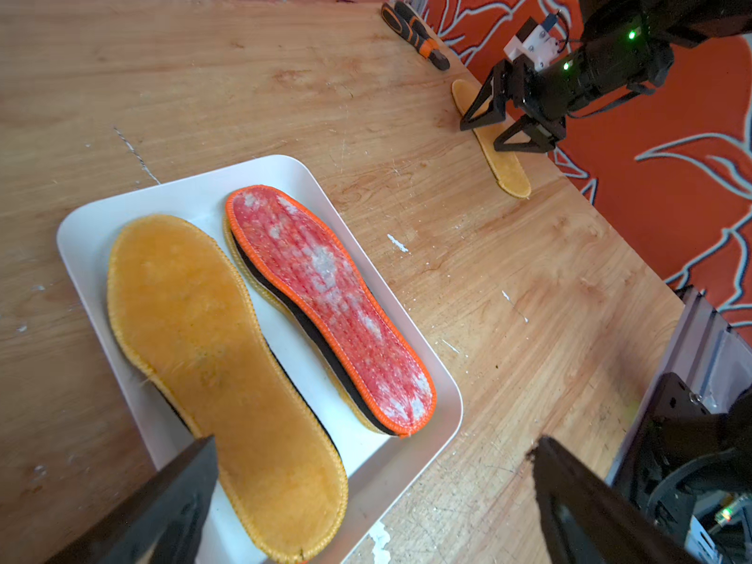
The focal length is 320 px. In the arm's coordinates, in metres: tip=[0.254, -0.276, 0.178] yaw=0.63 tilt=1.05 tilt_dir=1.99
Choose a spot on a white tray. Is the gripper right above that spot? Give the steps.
White tray: pixel (382, 463)
Going straight down, the gripper lands at: (304, 465)
Gap right in the image ≈ 0.064 m
Gap up in the image ≈ 0.003 m
Image right, in the arm's axes = (cos(yaw), sin(yaw)) = (cos(0.63), sin(0.63)) = (0.808, 0.589)
Image up, in the arm's axes = (-sin(yaw), cos(yaw)) = (-0.589, 0.808)
Move = gap right × image right + gap up × image up = 0.064 × (0.808, 0.589) + 0.003 × (-0.589, 0.808) = (0.050, 0.040) m
Target = tip + move = (0.254, -0.276) + (0.050, 0.040) = (0.304, -0.236) m
Distance to move = √(0.050² + 0.040²) = 0.064 m
Lined up (within 0.02 m)? 0.064 ≥ 0.02, so no
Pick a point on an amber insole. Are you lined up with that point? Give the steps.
Amber insole: pixel (182, 318)
Going straight down, the gripper lands at: (304, 465)
Gap right in the image ≈ -0.088 m
Gap up in the image ≈ 0.078 m
Image right, in the arm's axes = (cos(yaw), sin(yaw)) = (cos(0.63), sin(0.63)) = (0.808, 0.589)
Image up, in the arm's axes = (-sin(yaw), cos(yaw)) = (-0.589, 0.808)
Move = gap right × image right + gap up × image up = -0.088 × (0.808, 0.589) + 0.078 × (-0.589, 0.808) = (-0.117, 0.011) m
Target = tip + move = (0.254, -0.276) + (-0.117, 0.011) = (0.137, -0.265) m
Distance to move = √((-0.117)² + 0.011²) = 0.118 m
Lined up (within 0.02 m)? 0.118 ≥ 0.02, so no
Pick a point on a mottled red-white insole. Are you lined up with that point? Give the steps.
Mottled red-white insole: pixel (292, 247)
Going straight down, the gripper lands at: (304, 465)
Gap right in the image ≈ -0.025 m
Gap up in the image ≈ 0.151 m
Image right, in the arm's axes = (cos(yaw), sin(yaw)) = (cos(0.63), sin(0.63)) = (0.808, 0.589)
Image up, in the arm's axes = (-sin(yaw), cos(yaw)) = (-0.589, 0.808)
Move = gap right × image right + gap up × image up = -0.025 × (0.808, 0.589) + 0.151 × (-0.589, 0.808) = (-0.109, 0.107) m
Target = tip + move = (0.254, -0.276) + (-0.109, 0.107) = (0.145, -0.169) m
Distance to move = √((-0.109)² + 0.107²) = 0.153 m
Lined up (within 0.02 m)? 0.153 ≥ 0.02, so no
